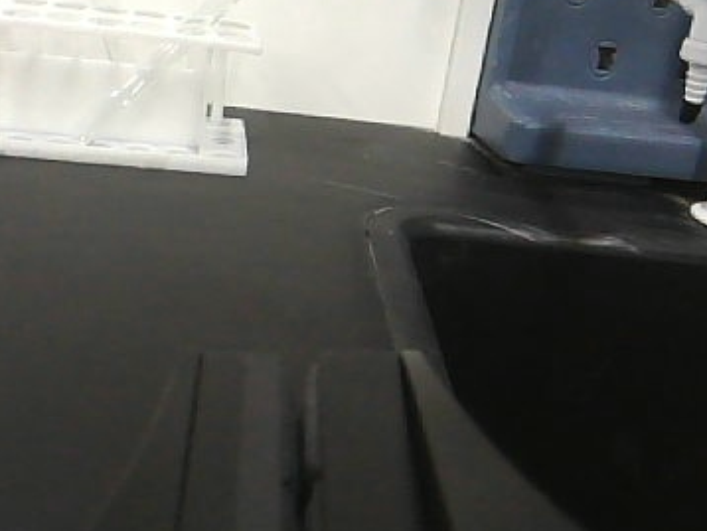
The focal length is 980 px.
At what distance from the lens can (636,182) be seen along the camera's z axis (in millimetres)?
773

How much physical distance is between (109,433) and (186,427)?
33.1 cm

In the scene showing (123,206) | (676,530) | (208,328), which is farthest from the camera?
(676,530)

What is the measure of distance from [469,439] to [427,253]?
0.568 m

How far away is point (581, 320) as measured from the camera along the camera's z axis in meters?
0.691

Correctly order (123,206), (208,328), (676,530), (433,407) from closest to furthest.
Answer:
1. (433,407)
2. (208,328)
3. (123,206)
4. (676,530)

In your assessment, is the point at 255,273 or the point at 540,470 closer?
the point at 255,273

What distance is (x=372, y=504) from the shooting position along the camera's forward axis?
0.298ft

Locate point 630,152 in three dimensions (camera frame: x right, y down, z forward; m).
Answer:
(0.209, -0.086, 0.751)

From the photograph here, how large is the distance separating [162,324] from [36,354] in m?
0.066

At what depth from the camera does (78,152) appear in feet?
2.194

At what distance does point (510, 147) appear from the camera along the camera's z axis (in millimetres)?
751

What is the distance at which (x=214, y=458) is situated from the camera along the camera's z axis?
93mm

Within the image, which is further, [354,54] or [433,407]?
[354,54]

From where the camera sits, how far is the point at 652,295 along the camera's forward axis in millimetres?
688

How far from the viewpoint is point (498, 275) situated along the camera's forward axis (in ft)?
2.208

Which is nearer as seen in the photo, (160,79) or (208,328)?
(208,328)

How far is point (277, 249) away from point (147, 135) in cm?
16.5

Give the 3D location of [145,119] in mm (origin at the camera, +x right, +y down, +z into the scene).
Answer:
(-150, -105, 693)

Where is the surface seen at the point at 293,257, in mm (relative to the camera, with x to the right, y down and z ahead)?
(-36, -5, 588)

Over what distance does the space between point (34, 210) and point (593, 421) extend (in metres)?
0.413

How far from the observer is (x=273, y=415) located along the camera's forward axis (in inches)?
3.93

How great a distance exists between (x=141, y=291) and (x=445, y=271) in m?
0.227
